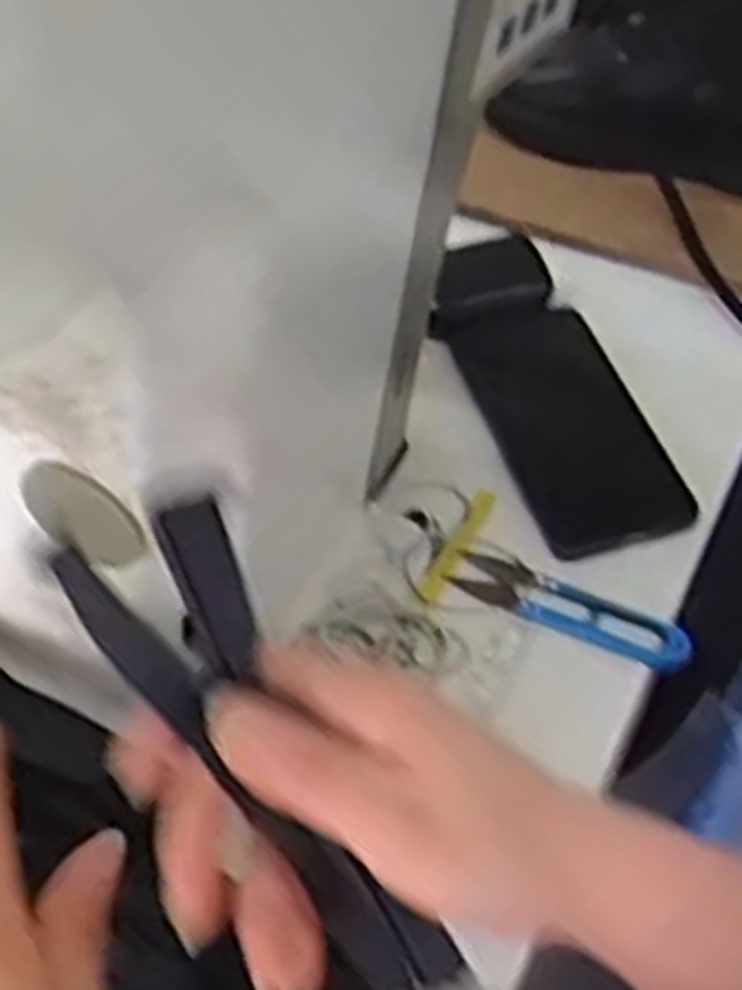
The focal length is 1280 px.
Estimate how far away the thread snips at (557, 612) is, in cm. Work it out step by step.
Edge pixels: (464, 559), (692, 653)
True span parallel to the image plane ≈ 11.6 cm
Span in the image = sqrt((692 - 464)^2 + (653 - 559)^2) = 247 px
Depth = focal length * true span / span in the image = 1280 * 11.6 / 247 = 60.1 cm
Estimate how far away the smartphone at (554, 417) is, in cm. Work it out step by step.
Edge pixels: (511, 308), (631, 543)
True span parallel to the image plane ≈ 13.8 cm
Span in the image = sqrt((631 - 511)^2 + (543 - 308)^2) = 264 px
Depth = focal length * true span / span in the image = 1280 * 13.8 / 264 = 66.9 cm
